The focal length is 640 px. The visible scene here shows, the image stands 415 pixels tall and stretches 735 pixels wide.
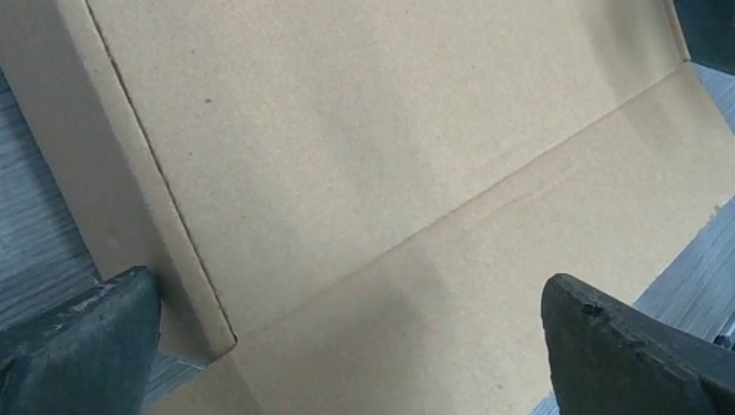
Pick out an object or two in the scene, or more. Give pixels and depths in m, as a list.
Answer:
- box (354, 70): 0.171 m

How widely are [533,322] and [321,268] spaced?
0.073 metres

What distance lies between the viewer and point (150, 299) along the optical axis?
0.140 m

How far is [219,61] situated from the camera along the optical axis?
0.478ft

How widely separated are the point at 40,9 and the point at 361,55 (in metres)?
0.078

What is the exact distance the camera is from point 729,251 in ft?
1.478

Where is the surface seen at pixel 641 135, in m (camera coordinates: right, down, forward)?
(0.109, -0.029, 0.255)

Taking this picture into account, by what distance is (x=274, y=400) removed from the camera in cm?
14.2

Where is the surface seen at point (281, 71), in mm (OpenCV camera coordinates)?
(-21, -33, 156)

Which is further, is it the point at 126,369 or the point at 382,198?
the point at 382,198

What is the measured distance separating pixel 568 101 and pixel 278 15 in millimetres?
120

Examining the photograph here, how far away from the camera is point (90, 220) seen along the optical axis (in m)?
0.167

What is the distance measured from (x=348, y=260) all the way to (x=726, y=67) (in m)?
0.253

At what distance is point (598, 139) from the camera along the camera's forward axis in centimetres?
23.8

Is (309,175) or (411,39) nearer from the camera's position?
(309,175)

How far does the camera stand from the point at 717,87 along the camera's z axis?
464mm

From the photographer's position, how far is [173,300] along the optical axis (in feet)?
0.476

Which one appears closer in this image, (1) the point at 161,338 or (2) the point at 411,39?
(1) the point at 161,338
